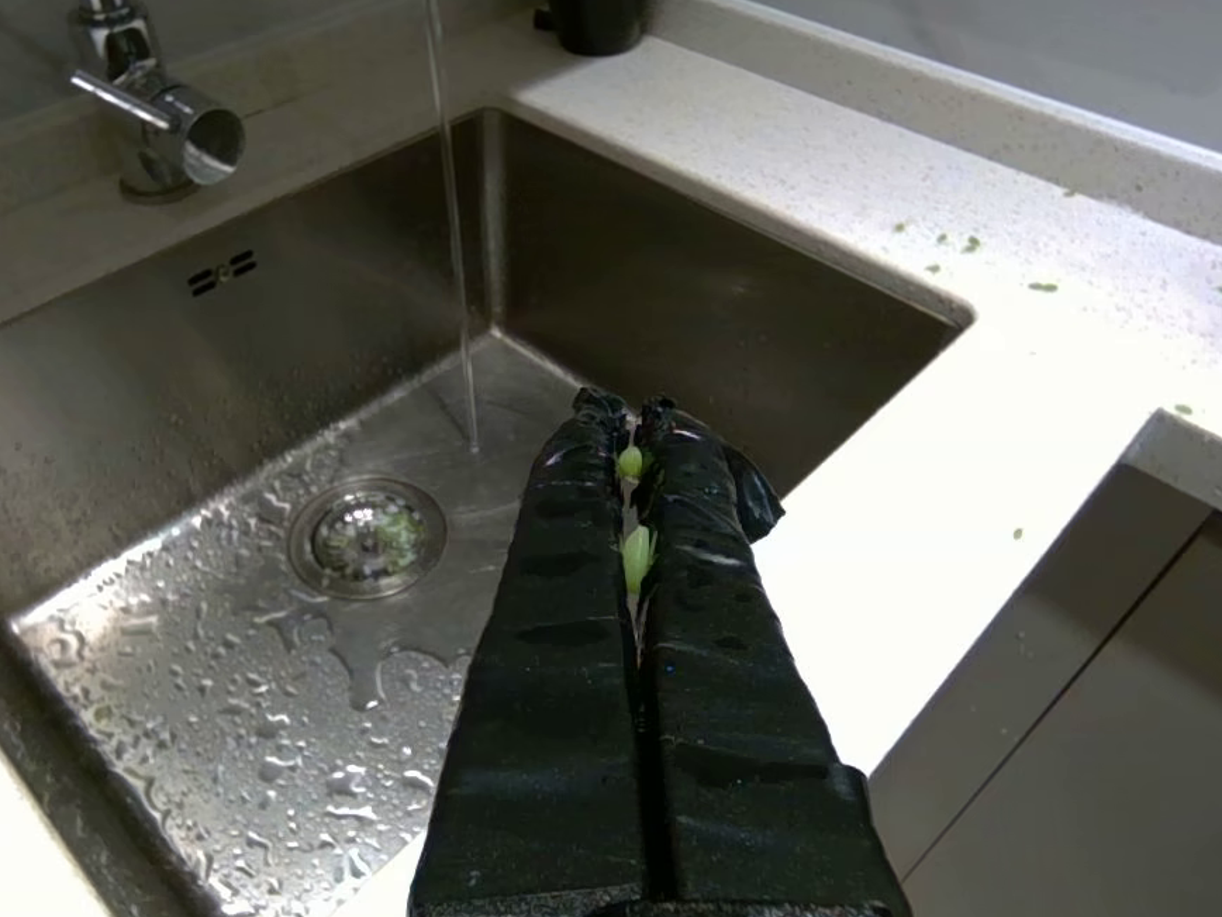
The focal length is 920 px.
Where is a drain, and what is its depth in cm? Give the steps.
Location: (369, 530)
Endpoints: (289, 538), (445, 538)
Apparent size = 445 - 289 = 156 px
Real size ≈ 11.3 cm
Depth = focal length · real size / apparent size = 920 · 11.3 / 156 = 66.6 cm
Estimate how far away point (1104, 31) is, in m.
0.538
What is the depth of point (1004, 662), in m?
0.641
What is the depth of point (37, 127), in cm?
56.0
